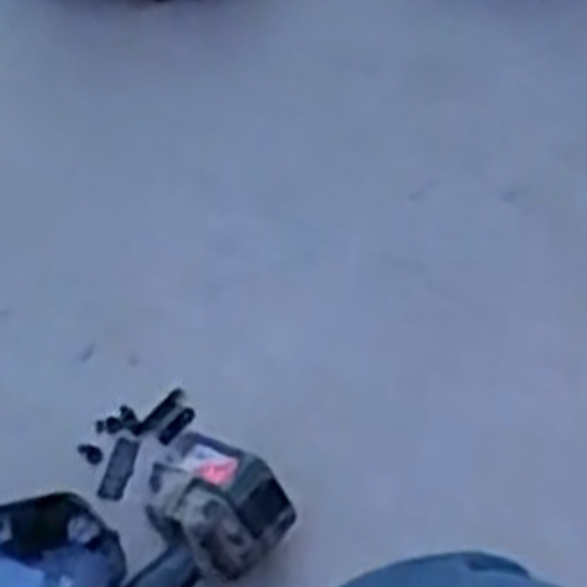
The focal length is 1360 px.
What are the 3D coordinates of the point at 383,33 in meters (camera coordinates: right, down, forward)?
(0.089, -0.255, 1.319)

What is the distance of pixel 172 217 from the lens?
1275mm

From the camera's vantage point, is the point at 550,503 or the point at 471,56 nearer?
the point at 550,503

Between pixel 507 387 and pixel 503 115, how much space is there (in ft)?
0.912

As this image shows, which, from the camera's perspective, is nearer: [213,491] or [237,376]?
[213,491]

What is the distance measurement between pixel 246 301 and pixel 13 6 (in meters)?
0.418

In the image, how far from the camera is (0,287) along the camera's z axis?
1222 mm

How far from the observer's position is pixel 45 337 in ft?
3.993

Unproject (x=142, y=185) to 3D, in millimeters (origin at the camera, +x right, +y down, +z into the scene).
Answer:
(-143, -103, 1290)

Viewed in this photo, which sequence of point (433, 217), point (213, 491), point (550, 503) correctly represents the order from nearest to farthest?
point (213, 491)
point (550, 503)
point (433, 217)

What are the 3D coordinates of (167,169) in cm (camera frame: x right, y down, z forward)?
(-12.1, -11.9, 130.1)

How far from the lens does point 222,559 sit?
3.269 feet

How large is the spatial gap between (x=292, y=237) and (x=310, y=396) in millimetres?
185

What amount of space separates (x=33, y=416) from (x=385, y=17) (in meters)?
0.508

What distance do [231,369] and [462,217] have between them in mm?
257

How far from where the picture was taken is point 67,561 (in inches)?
41.74

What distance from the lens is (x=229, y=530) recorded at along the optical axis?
999mm

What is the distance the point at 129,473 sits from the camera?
1.118 metres

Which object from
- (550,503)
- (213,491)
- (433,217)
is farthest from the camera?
(433,217)

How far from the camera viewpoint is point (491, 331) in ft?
3.876

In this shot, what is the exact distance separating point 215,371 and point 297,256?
156 mm

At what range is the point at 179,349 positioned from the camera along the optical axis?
118.8 centimetres

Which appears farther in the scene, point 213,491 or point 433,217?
point 433,217
